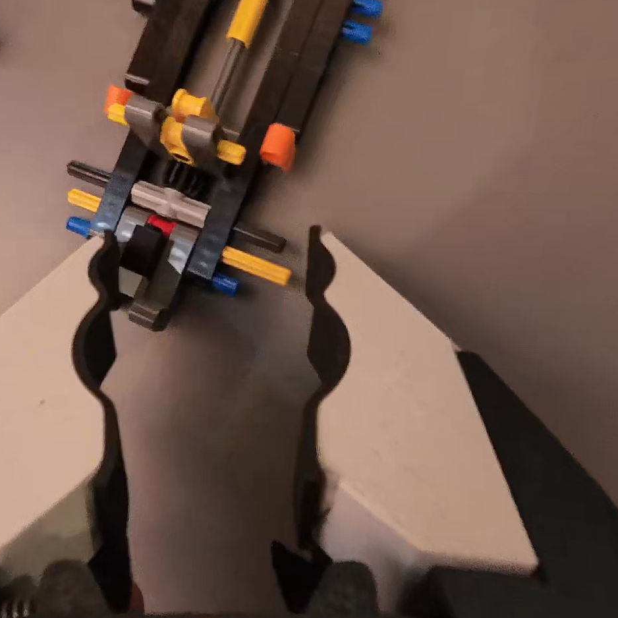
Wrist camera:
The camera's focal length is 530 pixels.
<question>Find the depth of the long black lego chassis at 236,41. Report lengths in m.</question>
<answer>Depth: 0.152 m.</answer>
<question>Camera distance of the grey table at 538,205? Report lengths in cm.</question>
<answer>Around 17.0 cm.</answer>
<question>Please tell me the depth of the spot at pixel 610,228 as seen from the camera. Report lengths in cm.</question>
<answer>It's about 17.3 cm away.</answer>
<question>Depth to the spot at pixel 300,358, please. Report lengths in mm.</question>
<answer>Maybe 162 mm.</answer>
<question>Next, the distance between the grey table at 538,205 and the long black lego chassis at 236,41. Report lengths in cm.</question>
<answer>I get 10.1 cm.</answer>
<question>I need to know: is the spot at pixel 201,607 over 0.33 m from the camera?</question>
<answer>no</answer>
